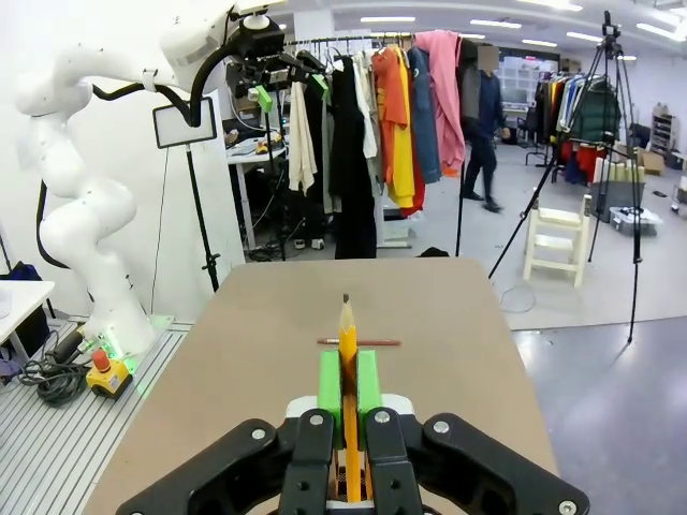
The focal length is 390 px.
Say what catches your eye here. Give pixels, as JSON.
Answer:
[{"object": "pencil", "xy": [346, 323]}]

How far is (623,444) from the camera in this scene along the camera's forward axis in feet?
4.073

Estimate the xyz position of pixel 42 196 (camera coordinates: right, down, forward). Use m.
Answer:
(-0.781, -0.186, 0.786)

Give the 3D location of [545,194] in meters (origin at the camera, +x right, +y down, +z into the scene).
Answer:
(2.330, -0.845, 4.004)

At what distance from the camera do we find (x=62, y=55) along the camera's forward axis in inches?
22.15

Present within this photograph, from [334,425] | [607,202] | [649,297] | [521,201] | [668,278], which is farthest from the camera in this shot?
[521,201]

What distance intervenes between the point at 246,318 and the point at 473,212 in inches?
128.58

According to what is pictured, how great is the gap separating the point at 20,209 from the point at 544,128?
5.685 metres

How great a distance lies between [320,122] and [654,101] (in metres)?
6.082

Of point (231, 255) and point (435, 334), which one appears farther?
point (231, 255)

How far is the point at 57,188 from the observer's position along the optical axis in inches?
27.02

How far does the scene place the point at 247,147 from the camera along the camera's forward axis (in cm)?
325.5

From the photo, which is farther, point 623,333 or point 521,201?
point 521,201

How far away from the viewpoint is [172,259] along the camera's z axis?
1.857 metres

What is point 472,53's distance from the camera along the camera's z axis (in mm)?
1610

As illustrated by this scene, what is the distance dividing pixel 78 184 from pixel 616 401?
7.212 feet

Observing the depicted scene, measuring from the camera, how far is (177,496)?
0.076 m

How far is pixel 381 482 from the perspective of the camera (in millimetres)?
82
